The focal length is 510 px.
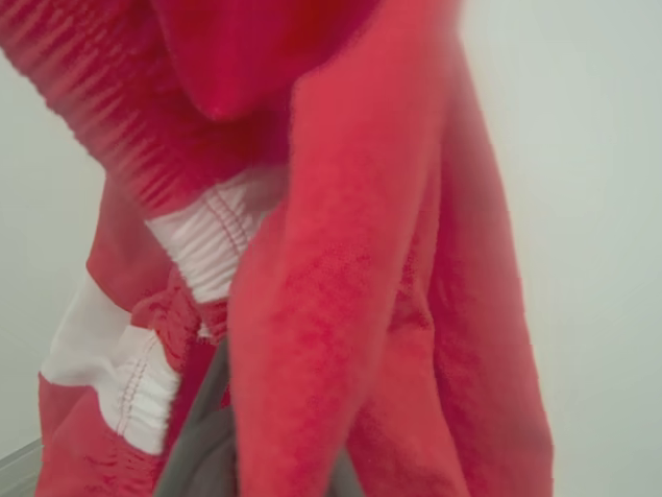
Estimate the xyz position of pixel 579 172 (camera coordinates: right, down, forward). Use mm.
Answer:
(245, -76, 557)

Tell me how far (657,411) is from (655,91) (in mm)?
330

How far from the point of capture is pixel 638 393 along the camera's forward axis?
23.49 inches

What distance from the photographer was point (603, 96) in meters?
0.52

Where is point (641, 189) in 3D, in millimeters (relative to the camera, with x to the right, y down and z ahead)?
(290, -56, 531)

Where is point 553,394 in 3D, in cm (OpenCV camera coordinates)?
(25.7, 17.1, 64.7)

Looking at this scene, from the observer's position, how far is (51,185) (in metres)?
0.70

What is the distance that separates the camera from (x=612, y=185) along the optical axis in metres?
0.54

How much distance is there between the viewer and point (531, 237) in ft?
1.99

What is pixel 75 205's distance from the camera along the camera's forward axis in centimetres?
73.4

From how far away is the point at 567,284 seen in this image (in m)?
0.60

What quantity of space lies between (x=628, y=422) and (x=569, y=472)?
0.346ft

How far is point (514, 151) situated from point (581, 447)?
359 mm

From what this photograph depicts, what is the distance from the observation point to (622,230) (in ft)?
1.81

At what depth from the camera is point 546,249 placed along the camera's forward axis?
600 millimetres
